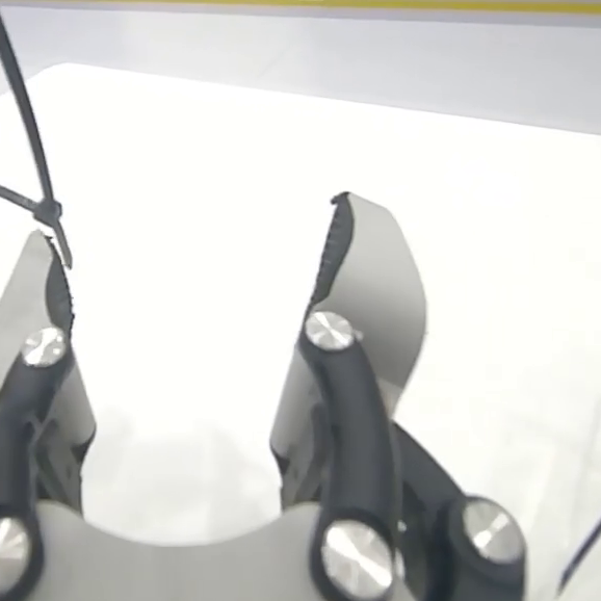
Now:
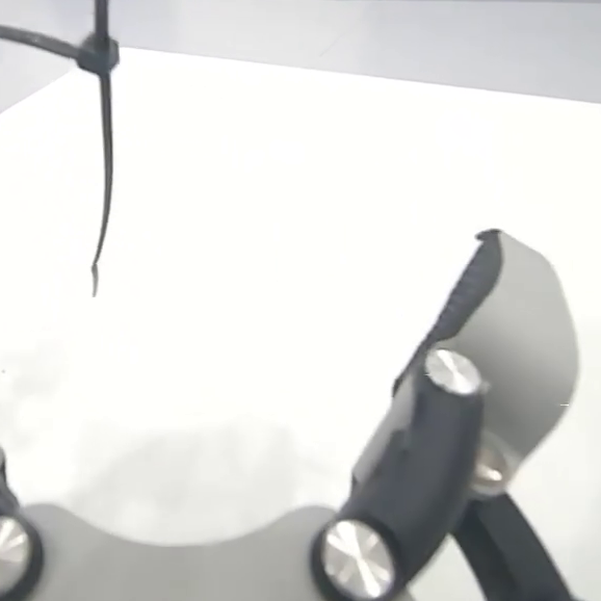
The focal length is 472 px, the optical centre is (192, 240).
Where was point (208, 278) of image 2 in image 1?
[153, 289]
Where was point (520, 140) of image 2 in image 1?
[432, 156]
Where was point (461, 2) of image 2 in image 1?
[392, 22]
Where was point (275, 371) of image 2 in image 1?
[216, 375]
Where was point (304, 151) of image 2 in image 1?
[242, 166]
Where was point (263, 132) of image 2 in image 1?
[205, 148]
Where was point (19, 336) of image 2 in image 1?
out of view
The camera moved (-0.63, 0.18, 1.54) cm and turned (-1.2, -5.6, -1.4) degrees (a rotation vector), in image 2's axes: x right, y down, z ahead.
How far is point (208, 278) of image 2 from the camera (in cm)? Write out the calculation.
In image 1: (153, 289)
Lens distortion: small
With the camera's turn undone = (153, 289) rotated by (1.2, 5.6, 1.4) degrees = (198, 278)
Shift in x = 198 - 208 = -10 px
Pixels from centre = 198 - 192 = 6 px
Depth = (focal length · move right - pixels from centre · move ahead) / shift = (472 · (-0.63) - 6 · 1.54) / (-10) = (-297.36 - 9.24) / (-10) = -306.6 / (-10) = 30.7 cm
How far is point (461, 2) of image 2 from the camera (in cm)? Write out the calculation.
In image 1: (392, 22)
Lens distortion: small
With the camera's turn undone = (392, 22) rotated by (1.2, 5.6, 1.4) degrees = (457, 5)
Shift in x = 457 - 461 = -4 px, too small to triangulate
Depth by eye ≈ 169.1 cm
